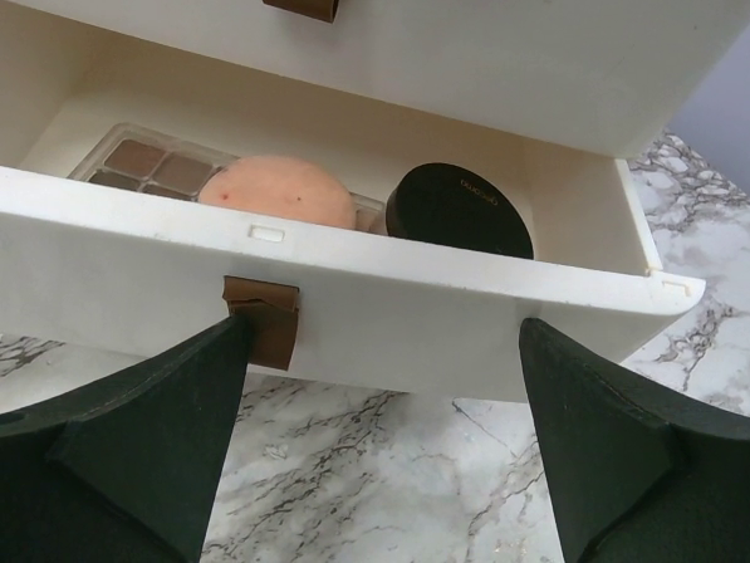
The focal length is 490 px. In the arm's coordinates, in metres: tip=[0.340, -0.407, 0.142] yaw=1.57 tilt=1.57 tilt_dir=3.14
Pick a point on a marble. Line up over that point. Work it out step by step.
Marble: at (342, 474)
Spot straight below the gripper: (383, 329)
Offset right in the picture ≈ 0.006 m (measured parallel to the ground, though from here the point appears left of the landing spot)
Offset up in the picture ≈ -0.005 m
Picture right, in the arm's axes = (cos(yaw), sin(yaw)) = (cos(1.57), sin(1.57)) = (0.001, 1.000)
Picture up, in the arm's axes = (-sin(yaw), cos(yaw)) = (-1.000, 0.001)
Move = offset right · picture right + offset up · picture up = 0.006 · (0.001, 1.000) + (-0.005) · (-1.000, 0.001) = (0.005, 0.006) m
New position = tip + move = (0.340, -0.407) + (0.005, 0.006) = (0.345, -0.401) m
Distance to move = √(0.005² + 0.006²) = 0.008 m
Lined up before moving (within 0.02 m)? 0.008 < 0.02, so yes
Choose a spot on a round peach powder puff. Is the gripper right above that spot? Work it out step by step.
Round peach powder puff: at (280, 186)
Spot straight below the gripper: (383, 329)
Offset right in the picture ≈ -0.040 m
Offset up in the picture ≈ 0.058 m
Picture right, in the arm's axes = (cos(yaw), sin(yaw)) = (cos(1.57), sin(1.57)) = (0.001, 1.000)
Picture up, in the arm's axes = (-sin(yaw), cos(yaw)) = (-1.000, 0.001)
Move = offset right · picture right + offset up · picture up = -0.040 · (0.001, 1.000) + 0.058 · (-1.000, 0.001) = (-0.058, -0.040) m
New position = tip + move = (0.340, -0.407) + (-0.058, -0.040) = (0.282, -0.447) m
Distance to move = √((-0.058)² + (-0.040)²) = 0.070 m
Lined up (within 0.02 m)? 0.070 ≥ 0.02, so no
